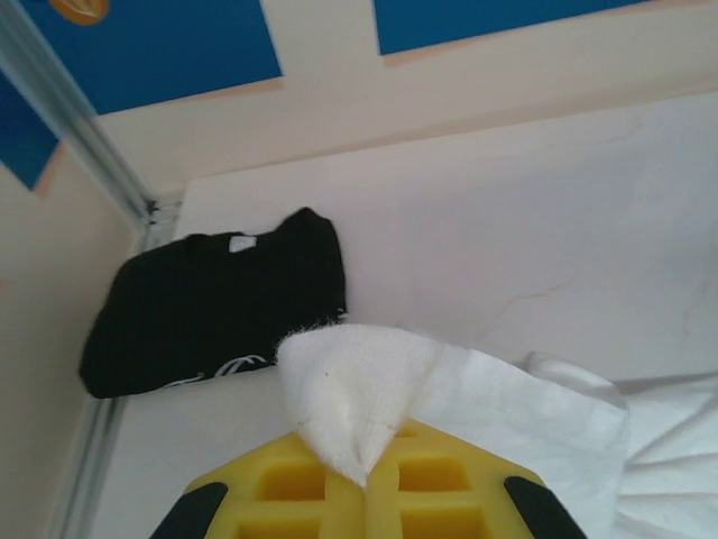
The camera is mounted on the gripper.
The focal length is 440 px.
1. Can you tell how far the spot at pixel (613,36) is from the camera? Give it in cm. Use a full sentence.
The distance between the lens and the spot at pixel (613,36) is 55.3 centimeters.
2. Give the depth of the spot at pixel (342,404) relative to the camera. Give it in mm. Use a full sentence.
The spot at pixel (342,404) has a depth from the camera of 71 millimeters.
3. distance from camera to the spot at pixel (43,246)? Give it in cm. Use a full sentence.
In camera coordinates, the spot at pixel (43,246) has a depth of 48.1 centimeters.
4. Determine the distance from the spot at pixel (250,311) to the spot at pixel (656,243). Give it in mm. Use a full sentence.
The distance separating the spot at pixel (250,311) and the spot at pixel (656,243) is roughly 431 millimeters.
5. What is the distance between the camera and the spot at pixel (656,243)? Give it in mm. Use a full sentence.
In this image, the depth of the spot at pixel (656,243) is roughly 465 millimeters.
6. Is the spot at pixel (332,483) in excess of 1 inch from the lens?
Yes.
